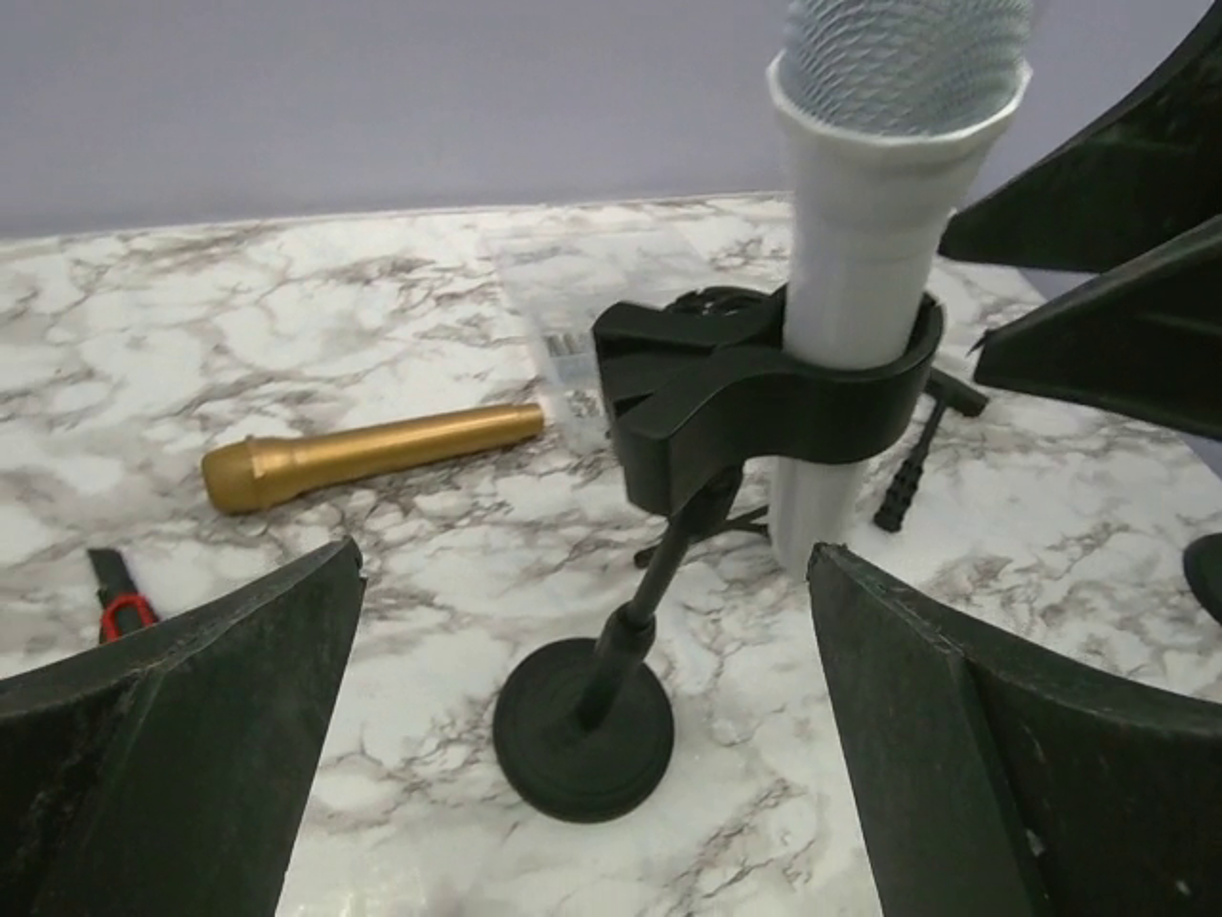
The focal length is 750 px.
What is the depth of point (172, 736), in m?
0.088
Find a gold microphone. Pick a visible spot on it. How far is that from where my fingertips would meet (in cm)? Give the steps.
Where the fingertips would meet: pixel (584, 562), depth ≈ 14.9 cm
Gold microphone: pixel (260, 472), depth ≈ 47.0 cm
Forward = object depth - fingertip depth = 47.0 - 14.9 = 32.1 cm
Right of the fingertips ≈ -21.8 cm
Down from the fingertips ≈ -1.5 cm
Straight-line distance = √(forward² + right² + down²) = √(32.1² + (-21.8)² + (-1.5)²) = 38.8 cm
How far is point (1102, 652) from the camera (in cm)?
56.4
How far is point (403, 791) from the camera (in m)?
0.414
